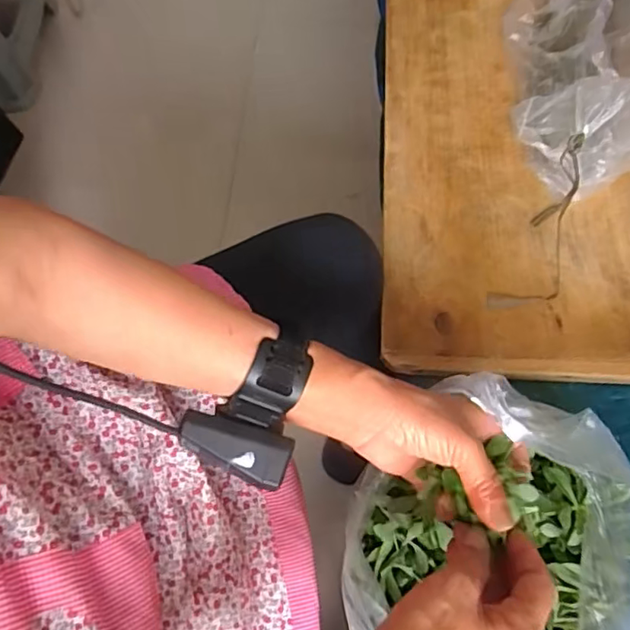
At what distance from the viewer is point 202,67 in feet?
4.806

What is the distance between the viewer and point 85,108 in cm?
144.8

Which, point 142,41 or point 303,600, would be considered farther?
point 142,41

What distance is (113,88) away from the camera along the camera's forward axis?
1.442 metres

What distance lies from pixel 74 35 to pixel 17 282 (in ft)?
4.315

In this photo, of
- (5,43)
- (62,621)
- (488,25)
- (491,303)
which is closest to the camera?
(62,621)

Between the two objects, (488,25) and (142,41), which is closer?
(488,25)

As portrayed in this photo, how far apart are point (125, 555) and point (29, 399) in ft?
0.394

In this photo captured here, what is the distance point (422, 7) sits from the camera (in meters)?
0.735

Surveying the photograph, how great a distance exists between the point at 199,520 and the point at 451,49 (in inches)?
24.32

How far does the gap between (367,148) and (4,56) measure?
2.823ft

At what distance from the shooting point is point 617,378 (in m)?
0.526

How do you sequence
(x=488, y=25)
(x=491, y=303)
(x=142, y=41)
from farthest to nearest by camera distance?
(x=142, y=41) > (x=488, y=25) > (x=491, y=303)

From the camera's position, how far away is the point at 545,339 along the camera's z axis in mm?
535

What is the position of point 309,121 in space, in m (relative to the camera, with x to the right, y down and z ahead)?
(-0.011, -0.562, 1.623)

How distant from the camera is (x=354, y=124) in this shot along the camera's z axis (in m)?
1.592

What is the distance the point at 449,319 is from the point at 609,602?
0.272 m

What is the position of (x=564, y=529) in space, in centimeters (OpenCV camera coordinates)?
(19.5, 16.7, 42.4)

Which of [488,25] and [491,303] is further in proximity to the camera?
[488,25]

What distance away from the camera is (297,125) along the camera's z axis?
5.324ft

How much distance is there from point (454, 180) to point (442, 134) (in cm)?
6.6

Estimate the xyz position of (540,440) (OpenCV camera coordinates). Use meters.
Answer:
(0.151, 0.083, 0.363)

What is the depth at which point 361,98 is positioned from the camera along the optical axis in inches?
62.34
